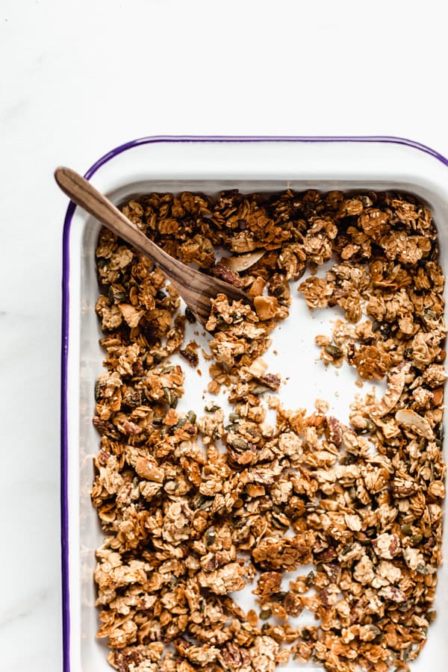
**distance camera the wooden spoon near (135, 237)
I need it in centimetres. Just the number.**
69.3

